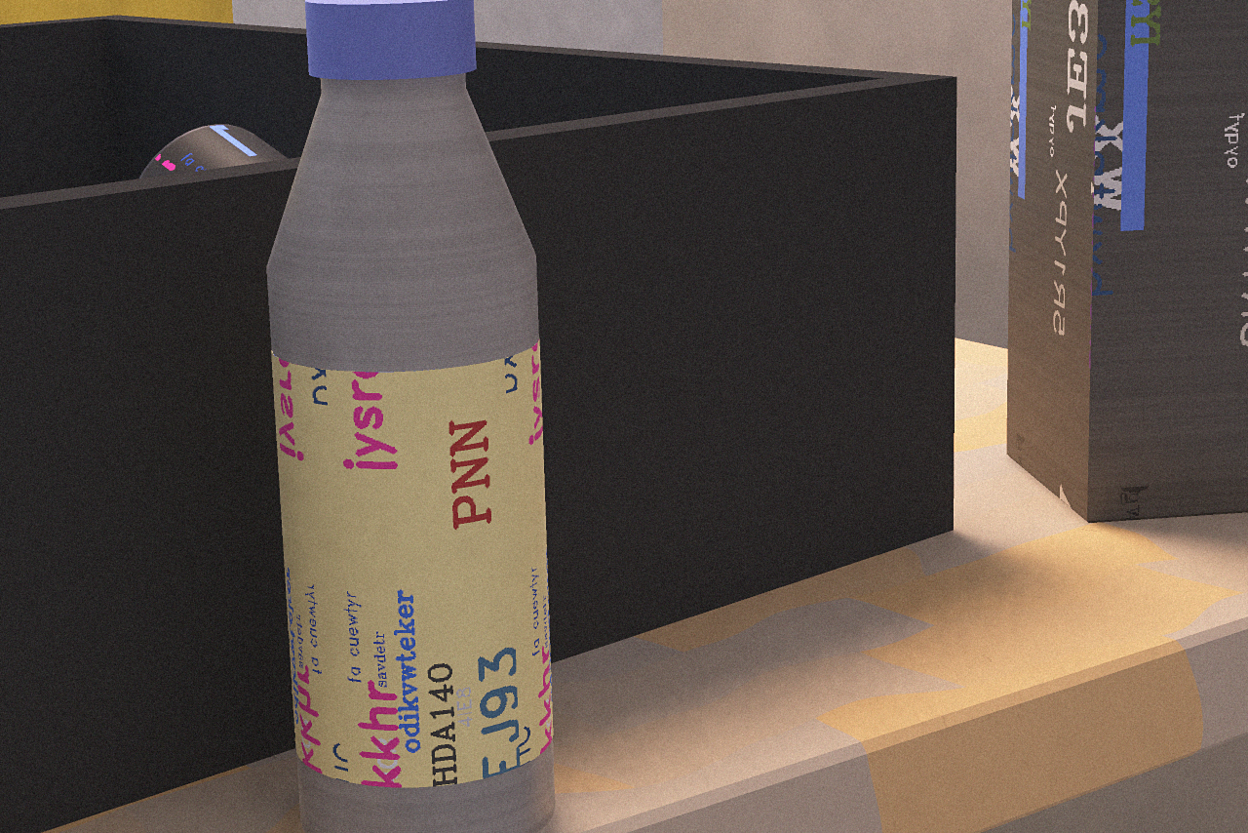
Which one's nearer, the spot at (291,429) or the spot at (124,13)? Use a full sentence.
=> Of the spot at (291,429) and the spot at (124,13), the shallower in depth is the spot at (291,429).
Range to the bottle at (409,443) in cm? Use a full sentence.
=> Measured from the camera, the bottle at (409,443) is 42.5 cm away.
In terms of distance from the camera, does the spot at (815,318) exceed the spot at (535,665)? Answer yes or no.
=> yes
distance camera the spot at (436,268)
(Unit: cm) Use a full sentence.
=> Judging by eye, the spot at (436,268) is 42.0 cm from the camera.
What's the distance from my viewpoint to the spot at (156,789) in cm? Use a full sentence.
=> The depth at the spot at (156,789) is 47.9 cm.
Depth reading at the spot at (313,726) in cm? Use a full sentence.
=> From where the picture was taken, the spot at (313,726) is about 44.7 cm away.
